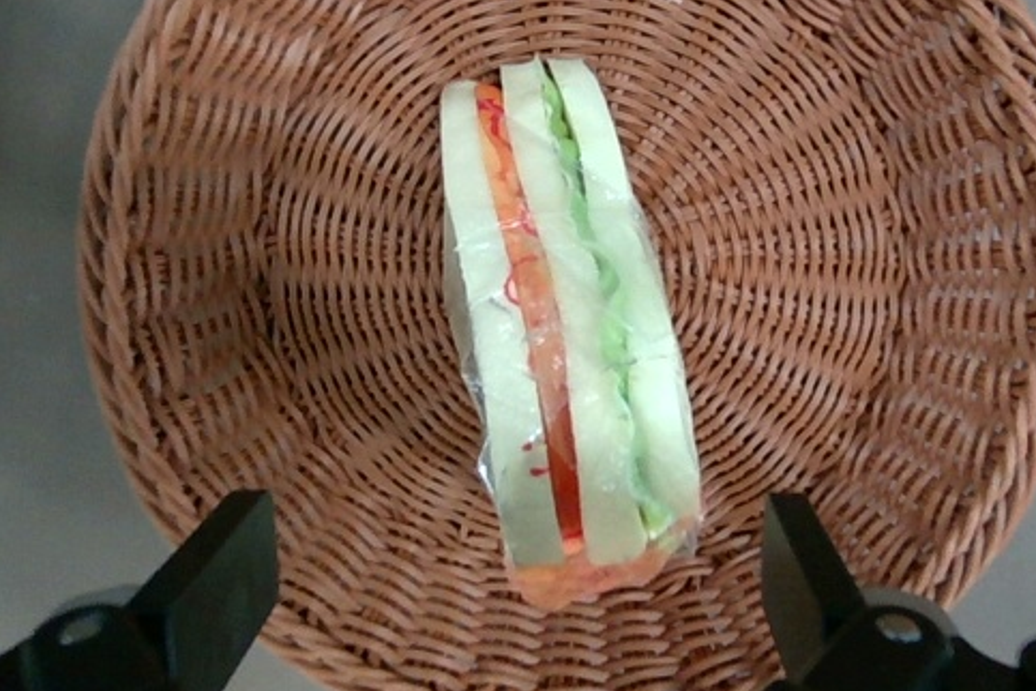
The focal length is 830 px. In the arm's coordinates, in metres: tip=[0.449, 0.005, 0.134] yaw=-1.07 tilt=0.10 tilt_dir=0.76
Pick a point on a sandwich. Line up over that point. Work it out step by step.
Sandwich: at (565, 337)
Where the gripper would land: (532, 476)
Gap right in the image ≈ 0.006 m
Gap up in the image ≈ 0.028 m
Image right, in the arm's axes = (cos(yaw), sin(yaw)) = (cos(-1.07), sin(-1.07)) = (0.480, -0.877)
Image up, in the arm's axes = (-sin(yaw), cos(yaw)) = (0.877, 0.480)
Move = gap right × image right + gap up × image up = 0.006 × (0.480, -0.877) + 0.028 × (0.877, 0.480) = (0.027, 0.008) m
Goal = tip + move = (0.449, 0.005) + (0.027, 0.008) = (0.476, 0.013) m
Distance to move = √(0.027² + 0.008²) = 0.028 m
Already lined up (within 0.02 m)? 0.028 ≥ 0.02, so no
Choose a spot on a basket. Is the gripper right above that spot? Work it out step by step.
Basket: at (904, 252)
Where the gripper would land: (532, 476)
Gap right in the image ≈ 0.115 m
Gap up in the image ≈ 0.039 m
Image right, in the arm's axes = (cos(yaw), sin(yaw)) = (cos(-1.07), sin(-1.07)) = (0.480, -0.877)
Image up, in the arm's axes = (-sin(yaw), cos(yaw)) = (0.877, 0.480)
Move = gap right × image right + gap up × image up = 0.115 × (0.480, -0.877) + 0.039 × (0.877, 0.480) = (0.089, -0.082) m
Goal = tip + move = (0.449, 0.005) + (0.089, -0.082) = (0.538, -0.077) m
Distance to move = √(0.089² + (-0.082)²) = 0.121 m
Lined up (within 0.02 m)? 0.121 ≥ 0.02, so no
